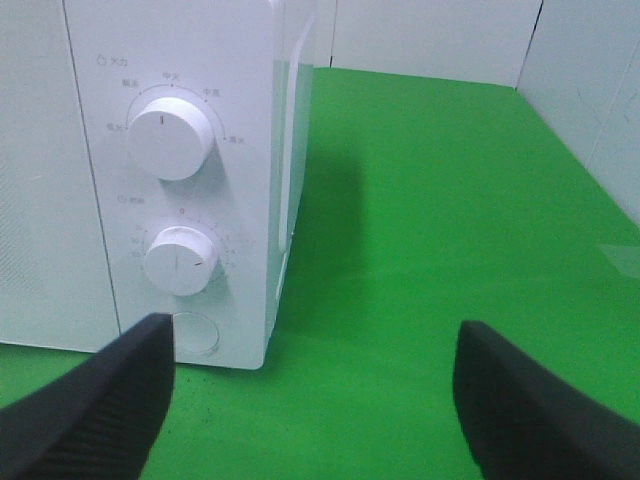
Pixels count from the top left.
**Question:** Between the surface at (495, 111) and the surface at (55, 20), how far is it? I need it in cm. Digits only.
**Answer:** 80.4

**Question:** Is distance camera to the surface at (124, 297) smaller than 20 cm? Answer yes or no.
**Answer:** no

**Question:** Tell me the distance from the viewpoint to the surface at (586, 415). I need it in cm. Digits only.
**Answer:** 8.2

**Question:** Find the depth of the surface at (495, 111). I need it in cm. Digits only.
**Answer:** 89.7

**Question:** What depth does the camera see the surface at (495, 390) at? I need it in cm. Digits only.
**Answer:** 11.4

**Question:** Work out how far the surface at (55, 20) is from the camera's viewpoint. I need it in cm. Digits only.
**Answer:** 22.8

**Question:** At what distance from the camera does the surface at (188, 26) appear? I need it in cm. Digits only.
**Answer:** 22.4

